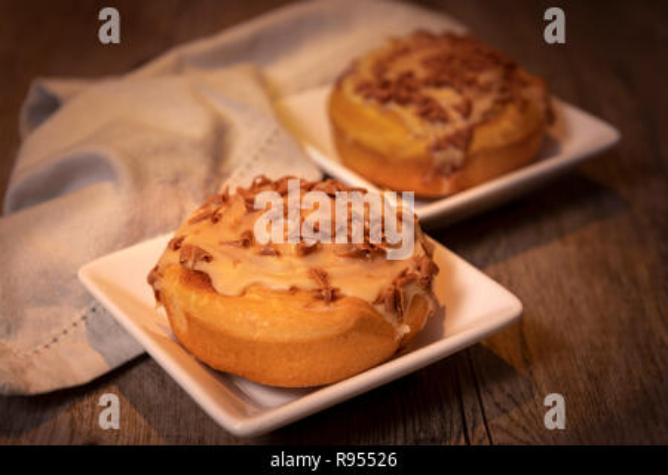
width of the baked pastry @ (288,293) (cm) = 9.5
